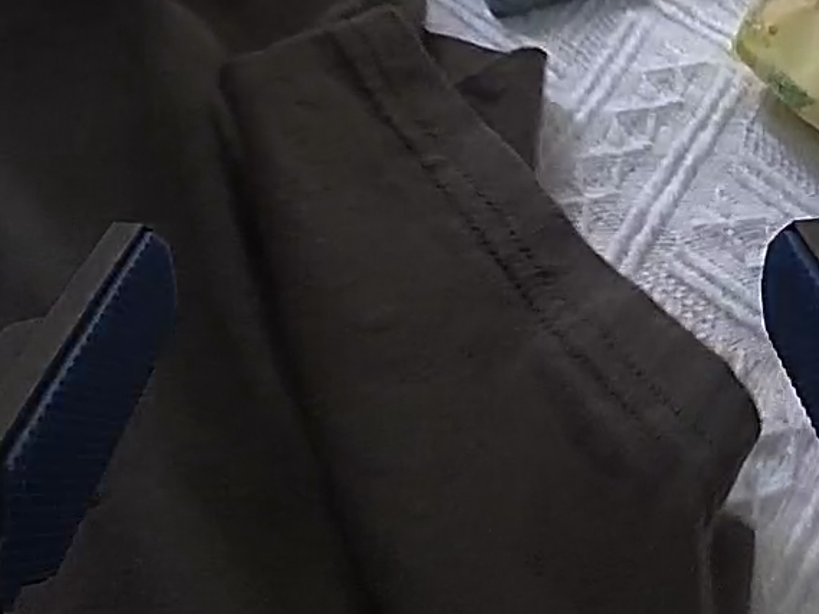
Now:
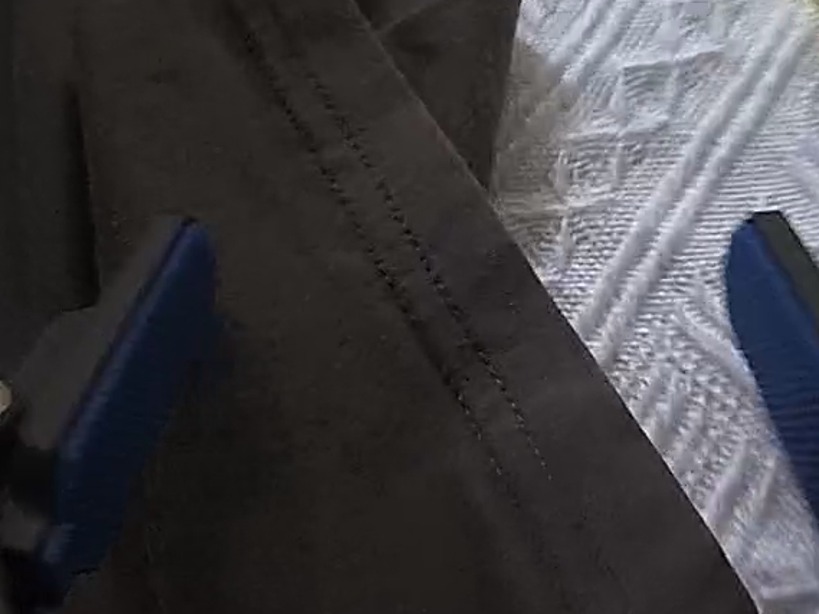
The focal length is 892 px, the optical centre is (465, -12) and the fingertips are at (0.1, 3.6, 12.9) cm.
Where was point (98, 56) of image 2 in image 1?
[248, 91]
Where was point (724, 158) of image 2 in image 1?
[690, 167]
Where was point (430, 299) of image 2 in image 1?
[508, 245]
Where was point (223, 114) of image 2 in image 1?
[348, 129]
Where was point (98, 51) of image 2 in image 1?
[247, 87]
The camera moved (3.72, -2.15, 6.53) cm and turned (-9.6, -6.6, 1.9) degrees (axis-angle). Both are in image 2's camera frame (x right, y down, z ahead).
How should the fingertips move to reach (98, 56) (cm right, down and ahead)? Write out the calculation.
Match in image 1: (248, 91)
Lens distortion: noticeable, but triangulation still works here
With the camera's turn undone = (248, 91) rotated by (9.6, 6.6, -1.9) degrees = (356, -54)
Disparity in x = 356 − 98 = 258 px
Pixels from centre = 356 − 465 = -109 px
Depth = (focal length × move right − pixels from centre × move ahead) / disparity = (892 × 3.72 − (-109) × 6.53) / 258 = (3318.24 − (-711.77)) / 258 = 4030.01 / 258 = 15.6 cm
Right of the camera ≈ -6.8 cm
Down from the camera ≈ 1.3 cm
Offset = (right, down, depth) − fingertips = (-6.8, 1.3, 15.6) − (0.1, 3.6, 12.9) = (-6.9, -2.3, 2.7) cm
Between the fingers? no
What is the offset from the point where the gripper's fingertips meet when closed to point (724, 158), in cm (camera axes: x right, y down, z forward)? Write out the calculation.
Match in image 1: (690, 167)
Lens distortion: small
With the camera's turn undone = (690, 167) rotated by (9.6, 6.6, -1.9) degrees = (801, 9)
Disparity in y = 9 − 158 = -149 px
Pixels from centre = 9 − (-12) = 21 px
Depth = (focal length × move down − pixels from centre × move ahead) / disparity = (892 × (-2.15) − 21 × 6.53) / (-149) = (-1917.8 − 137.13) / (-149) = -2054.93 / (-149) = 13.8 cm
Right of the camera ≈ 4.2 cm
Down from the camera ≈ 2.8 cm
Offset = (right, down, depth) − fingertips = (4.2, 2.8, 13.8) − (0.1, 3.6, 12.9) = (4.1, -0.8, 0.9) cm
Between the fingers? maybe
